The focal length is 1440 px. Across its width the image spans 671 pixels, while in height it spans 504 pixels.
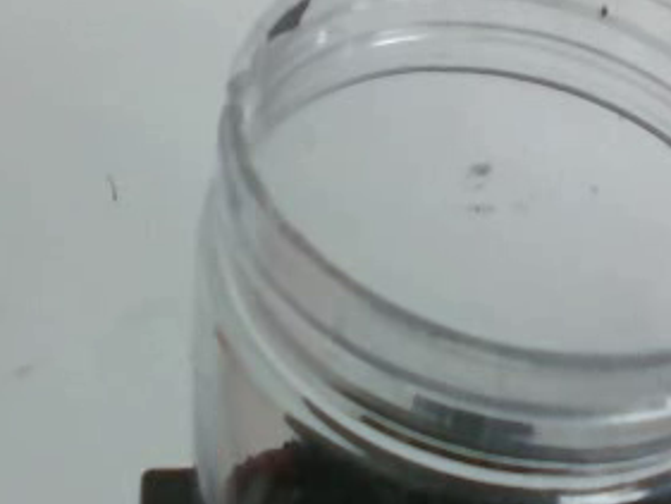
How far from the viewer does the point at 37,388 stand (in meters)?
0.367

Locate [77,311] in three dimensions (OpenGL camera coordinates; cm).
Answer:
(-7.0, -1.6, -38.7)

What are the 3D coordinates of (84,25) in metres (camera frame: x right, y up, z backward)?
(-0.079, 0.072, -0.460)

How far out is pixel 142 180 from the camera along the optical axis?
424 mm

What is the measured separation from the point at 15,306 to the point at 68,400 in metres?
0.032

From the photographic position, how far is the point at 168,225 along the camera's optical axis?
0.417 m

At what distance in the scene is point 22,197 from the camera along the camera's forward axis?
408mm

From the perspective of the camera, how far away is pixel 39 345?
14.82 inches

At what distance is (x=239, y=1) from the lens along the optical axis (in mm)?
488

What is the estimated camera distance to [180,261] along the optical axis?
40.9 centimetres

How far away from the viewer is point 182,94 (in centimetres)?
45.2

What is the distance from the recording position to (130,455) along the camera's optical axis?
36.2cm

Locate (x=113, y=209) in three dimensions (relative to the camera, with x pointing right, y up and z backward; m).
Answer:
(-0.064, 0.013, -0.415)
